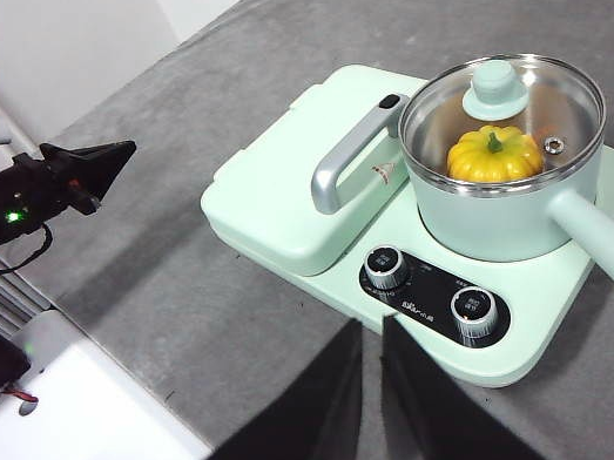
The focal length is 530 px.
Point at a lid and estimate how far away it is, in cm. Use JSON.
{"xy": [503, 106], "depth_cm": 39.4}
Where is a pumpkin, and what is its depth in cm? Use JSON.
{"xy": [496, 157], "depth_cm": 43.9}
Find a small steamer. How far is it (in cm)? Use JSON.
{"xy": [503, 222], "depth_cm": 39.4}
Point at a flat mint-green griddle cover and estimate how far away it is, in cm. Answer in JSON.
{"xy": [289, 180], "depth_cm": 51.3}
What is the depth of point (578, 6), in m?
0.74
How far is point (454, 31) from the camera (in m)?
0.79
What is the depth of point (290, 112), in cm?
59.5
